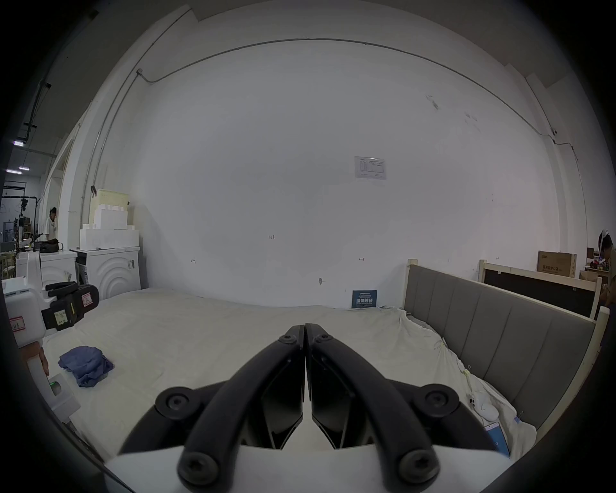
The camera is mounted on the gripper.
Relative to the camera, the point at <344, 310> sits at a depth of 109 cm.
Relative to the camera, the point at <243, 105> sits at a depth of 117 cm.
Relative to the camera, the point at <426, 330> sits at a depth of 67 cm.
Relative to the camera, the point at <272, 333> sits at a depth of 78 cm.
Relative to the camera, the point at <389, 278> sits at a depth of 119 cm.
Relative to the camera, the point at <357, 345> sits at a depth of 68 cm.
